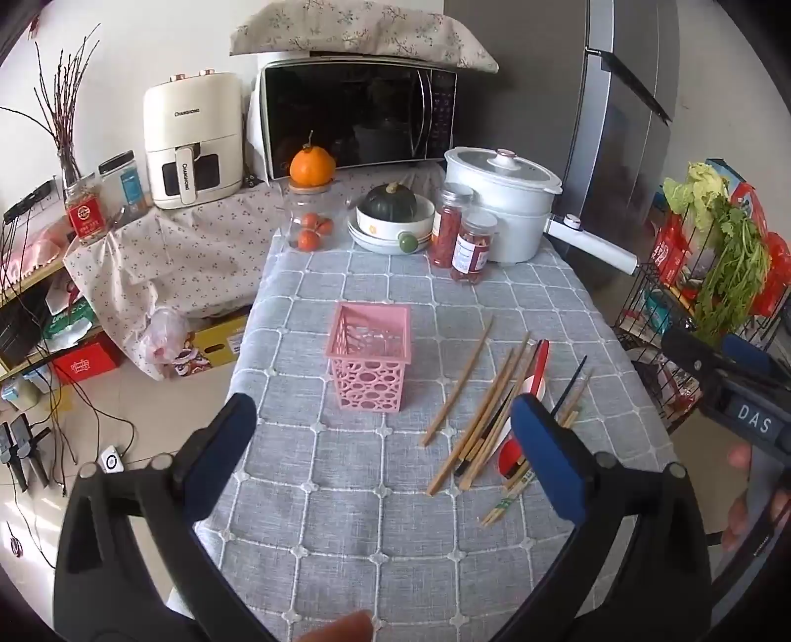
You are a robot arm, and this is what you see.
From the viewpoint of this photo, the green squash is 0.524 m away.
The width of the pink basket is 0.075 m.
Physically, the pink basket is about 0.116 m in length.
The straight-line distance between the long handle seen at (605, 250) and the pink basket seen at (369, 375) is 0.493 m.
Between the white cooker and the pink basket, the lens is nearest to the pink basket.
